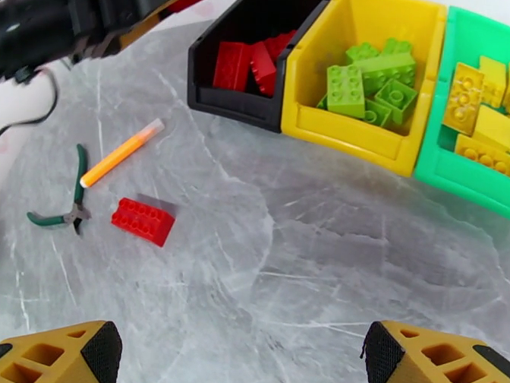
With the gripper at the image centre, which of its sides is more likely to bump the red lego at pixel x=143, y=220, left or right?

left

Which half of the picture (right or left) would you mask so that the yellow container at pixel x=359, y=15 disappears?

right

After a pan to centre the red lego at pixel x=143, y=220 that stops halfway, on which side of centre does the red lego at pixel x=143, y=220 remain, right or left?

left

